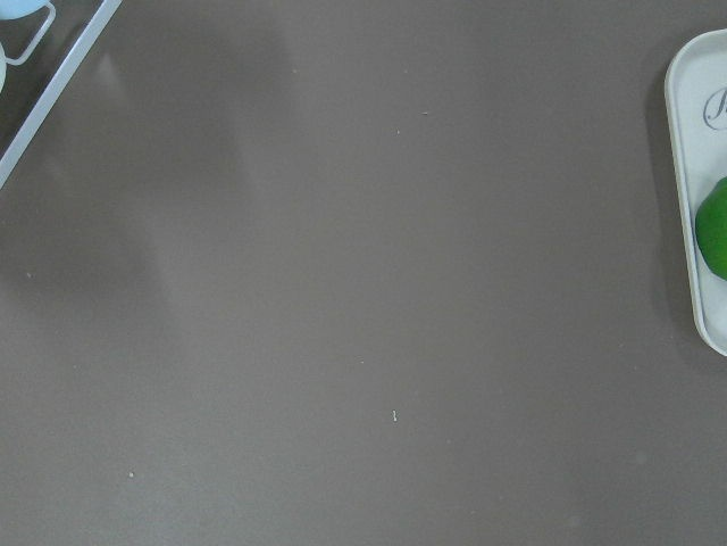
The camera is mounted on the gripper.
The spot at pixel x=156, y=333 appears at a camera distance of 35.5 cm.
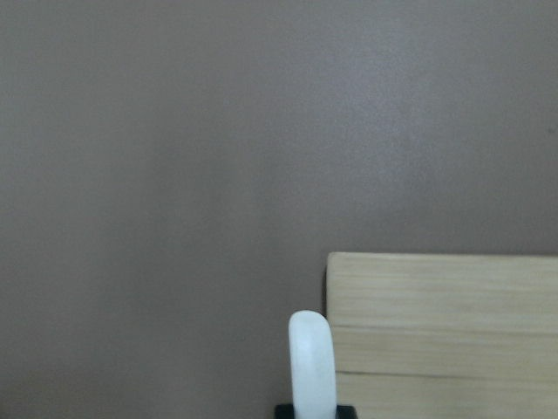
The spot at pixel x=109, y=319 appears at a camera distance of 24.4 cm.
